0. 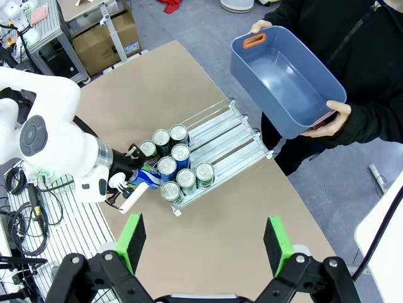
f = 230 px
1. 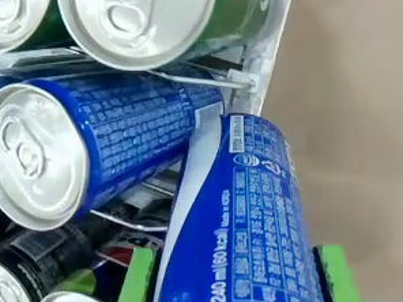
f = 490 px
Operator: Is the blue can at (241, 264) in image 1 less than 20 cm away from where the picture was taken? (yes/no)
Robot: yes
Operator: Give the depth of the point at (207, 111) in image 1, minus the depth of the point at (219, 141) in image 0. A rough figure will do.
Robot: -54 cm
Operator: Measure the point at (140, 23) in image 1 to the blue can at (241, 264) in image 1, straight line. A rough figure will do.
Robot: around 8 cm
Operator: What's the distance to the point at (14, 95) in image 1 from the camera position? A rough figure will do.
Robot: around 16 cm
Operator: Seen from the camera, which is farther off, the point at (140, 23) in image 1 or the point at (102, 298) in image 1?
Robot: the point at (102, 298) in image 1
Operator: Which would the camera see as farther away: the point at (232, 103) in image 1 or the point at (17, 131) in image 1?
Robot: the point at (232, 103) in image 1
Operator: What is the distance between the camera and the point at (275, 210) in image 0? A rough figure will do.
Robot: around 70 cm
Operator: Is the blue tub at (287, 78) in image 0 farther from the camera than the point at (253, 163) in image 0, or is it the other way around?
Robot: the point at (253, 163) in image 0
